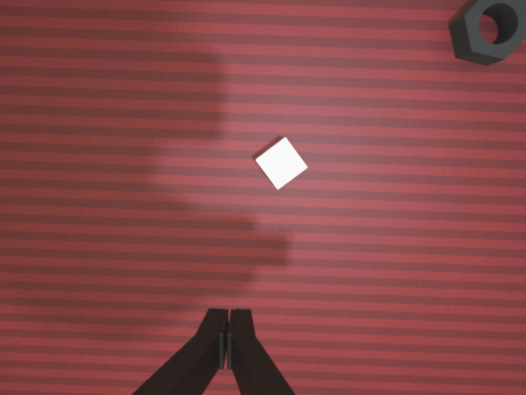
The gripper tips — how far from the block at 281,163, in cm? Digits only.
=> 12.7
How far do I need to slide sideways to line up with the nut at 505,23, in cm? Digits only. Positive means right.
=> 17.2
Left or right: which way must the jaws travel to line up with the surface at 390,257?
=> right
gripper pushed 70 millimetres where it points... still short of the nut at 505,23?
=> yes
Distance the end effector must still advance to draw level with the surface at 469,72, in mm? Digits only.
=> 139
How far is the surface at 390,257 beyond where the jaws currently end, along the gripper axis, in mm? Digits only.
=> 135
